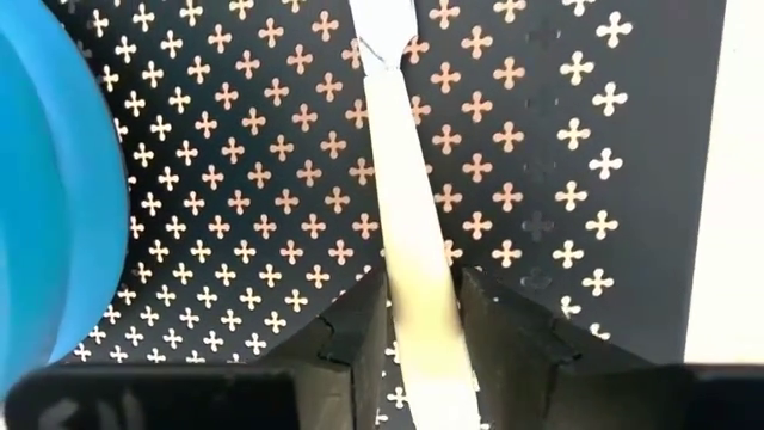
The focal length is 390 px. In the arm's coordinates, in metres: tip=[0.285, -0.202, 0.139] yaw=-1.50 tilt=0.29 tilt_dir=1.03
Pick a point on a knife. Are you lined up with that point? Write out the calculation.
Knife: at (400, 179)
Going straight down, the gripper lands at: (420, 282)
Gap right in the image ~ -0.007 m
Gap up in the image ~ 0.029 m
Image right, in the arm's axes = (cos(yaw), sin(yaw)) = (cos(-1.50), sin(-1.50)) = (0.071, -0.997)
Image up, in the arm's axes = (-sin(yaw), cos(yaw)) = (0.997, 0.071)
Move = gap right * image right + gap up * image up = -0.007 * (0.071, -0.997) + 0.029 * (0.997, 0.071) = (0.028, 0.009) m
Goal = tip + move = (0.285, -0.202) + (0.028, 0.009) = (0.313, -0.193) m
Length of the move = sqrt(0.028**2 + 0.009**2) = 0.029 m
Lined up (within 0.02 m)? 0.029 >= 0.02, so no
